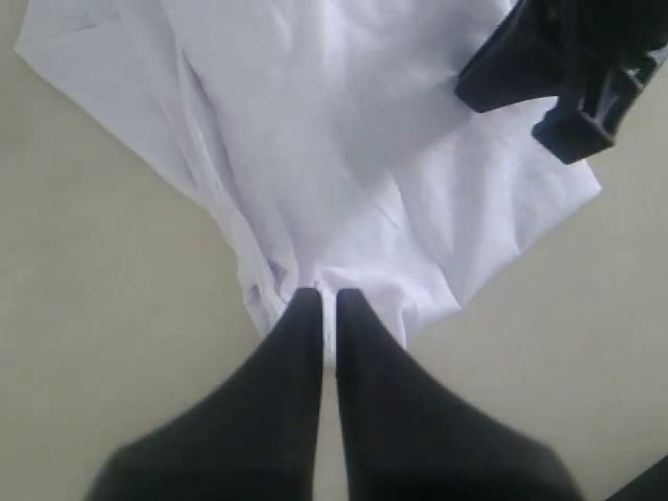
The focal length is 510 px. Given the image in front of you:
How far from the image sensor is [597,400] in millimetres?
314

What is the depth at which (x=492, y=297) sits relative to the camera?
310 mm

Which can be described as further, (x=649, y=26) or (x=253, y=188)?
(x=253, y=188)

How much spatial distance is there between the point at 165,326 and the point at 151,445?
245 millimetres

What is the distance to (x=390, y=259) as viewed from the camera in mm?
305

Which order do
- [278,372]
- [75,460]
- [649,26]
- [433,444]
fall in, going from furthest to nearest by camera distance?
[75,460] > [649,26] > [278,372] > [433,444]

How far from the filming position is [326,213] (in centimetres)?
30.4

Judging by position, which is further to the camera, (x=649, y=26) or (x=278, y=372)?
(x=649, y=26)

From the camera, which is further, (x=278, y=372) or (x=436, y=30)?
(x=436, y=30)

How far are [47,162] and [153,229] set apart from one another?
2.76 inches

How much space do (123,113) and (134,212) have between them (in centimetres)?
5.8

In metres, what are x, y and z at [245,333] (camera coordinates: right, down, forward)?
(-0.049, 0.061, 0.294)

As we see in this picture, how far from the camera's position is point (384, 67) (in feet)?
1.027

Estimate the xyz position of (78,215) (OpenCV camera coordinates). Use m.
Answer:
(-0.142, -0.007, 0.292)

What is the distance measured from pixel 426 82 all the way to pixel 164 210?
173 mm

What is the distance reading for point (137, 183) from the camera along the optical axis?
29.6 cm

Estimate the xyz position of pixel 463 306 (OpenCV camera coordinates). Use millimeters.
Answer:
(79, 47, 309)

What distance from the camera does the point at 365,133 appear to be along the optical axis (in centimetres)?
30.9

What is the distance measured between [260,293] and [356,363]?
0.702 feet

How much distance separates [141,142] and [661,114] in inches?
12.52

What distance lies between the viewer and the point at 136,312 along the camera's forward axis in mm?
290

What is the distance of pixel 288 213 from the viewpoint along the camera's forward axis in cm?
30.2

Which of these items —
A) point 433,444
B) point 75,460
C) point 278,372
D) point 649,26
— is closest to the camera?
point 433,444
